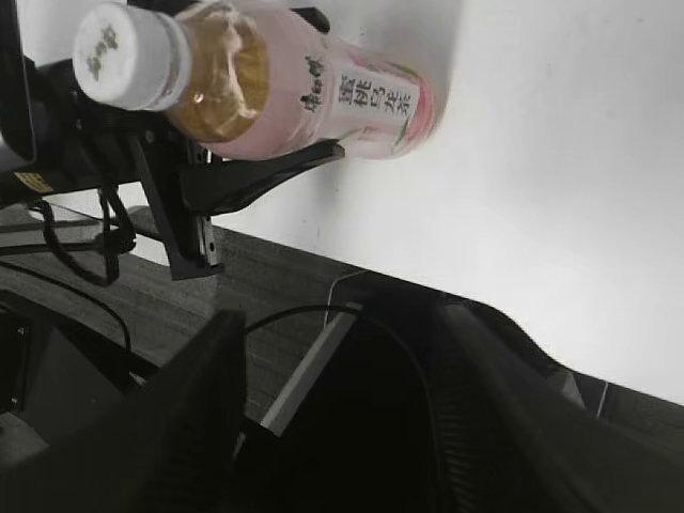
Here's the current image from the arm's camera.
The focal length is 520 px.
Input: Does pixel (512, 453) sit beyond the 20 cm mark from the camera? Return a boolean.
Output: False
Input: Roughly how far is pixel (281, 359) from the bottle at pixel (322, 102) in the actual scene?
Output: 119.1 cm.
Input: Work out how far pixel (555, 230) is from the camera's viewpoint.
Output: 30.8 cm.
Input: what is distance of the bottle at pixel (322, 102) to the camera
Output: 19.9 cm.
